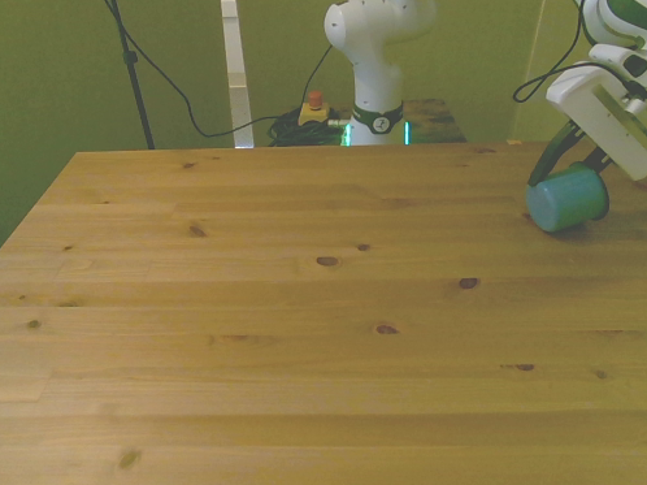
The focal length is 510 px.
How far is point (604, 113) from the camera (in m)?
0.68
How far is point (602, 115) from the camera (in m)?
0.68
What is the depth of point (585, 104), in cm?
67.6
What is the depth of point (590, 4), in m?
0.78
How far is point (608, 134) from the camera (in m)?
0.69
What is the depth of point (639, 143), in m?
0.70
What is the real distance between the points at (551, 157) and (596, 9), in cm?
22.0
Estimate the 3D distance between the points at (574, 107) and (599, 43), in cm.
17.9
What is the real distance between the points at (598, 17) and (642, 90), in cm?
13.0
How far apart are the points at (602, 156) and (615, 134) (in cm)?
3.7
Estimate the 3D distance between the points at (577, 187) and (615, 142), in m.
0.08
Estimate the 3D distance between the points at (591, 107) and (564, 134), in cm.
4.8
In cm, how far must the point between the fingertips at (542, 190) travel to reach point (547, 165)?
4.4
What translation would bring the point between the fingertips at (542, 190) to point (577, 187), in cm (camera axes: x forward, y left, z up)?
-0.9, -4.6, 0.4
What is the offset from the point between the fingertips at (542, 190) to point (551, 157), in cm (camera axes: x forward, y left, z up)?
-3.1, 0.2, 4.5
